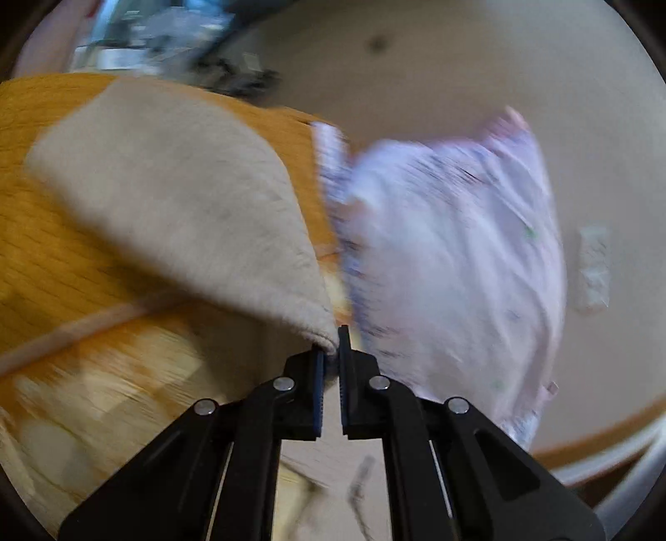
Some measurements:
point [212, 420] or point [325, 255] in front = point [212, 420]
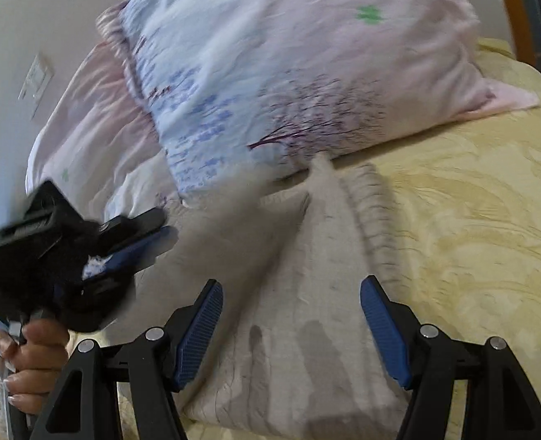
point [432, 203] or point [390, 105] in front = point [432, 203]
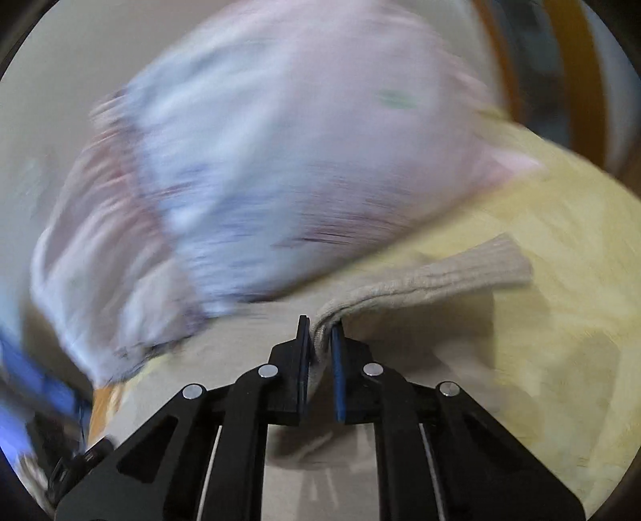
point [296, 122] or point [347, 299] in front = point [347, 299]
